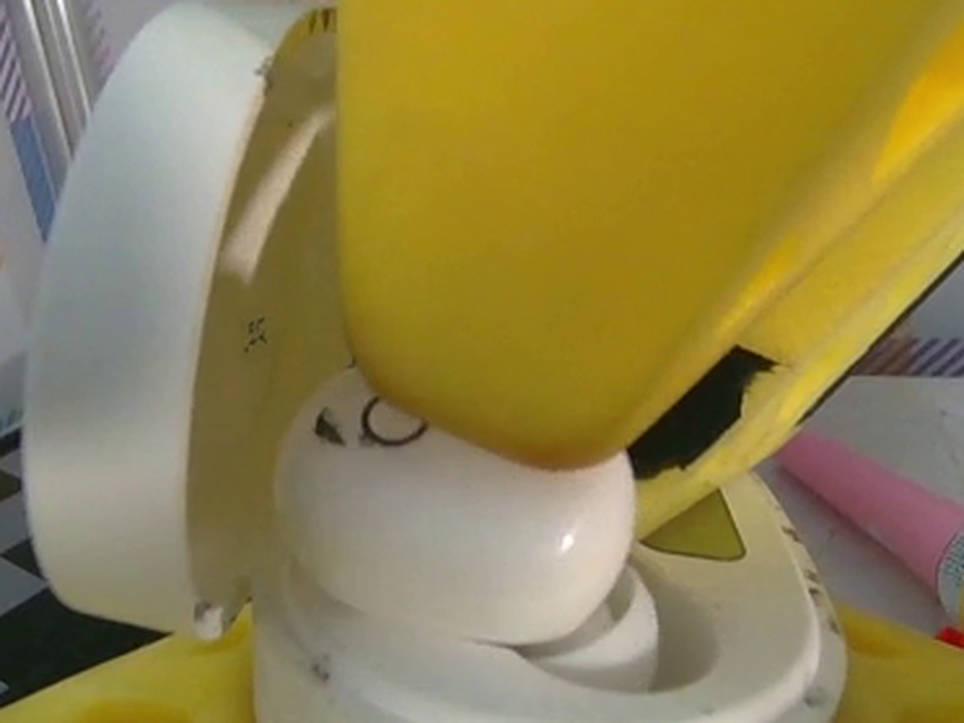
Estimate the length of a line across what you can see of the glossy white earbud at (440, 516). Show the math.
True size ≈ 2.1 cm
Endpoints: (280, 464), (617, 575)
Size in the image = sqrt((617 - 280)^2 + (575 - 464)^2) = 355 px
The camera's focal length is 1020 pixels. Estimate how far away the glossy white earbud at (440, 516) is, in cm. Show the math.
Depth = focal length * true size / size in the image = 1020 * 2.1 / 355 = 6.0 cm
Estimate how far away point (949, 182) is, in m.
0.08
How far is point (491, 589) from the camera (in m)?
0.06
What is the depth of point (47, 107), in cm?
69.3
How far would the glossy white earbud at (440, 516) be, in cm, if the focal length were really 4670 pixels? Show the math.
Depth = focal length * true size / size in the image = 4670 * 2.1 / 355 = 27.6 cm
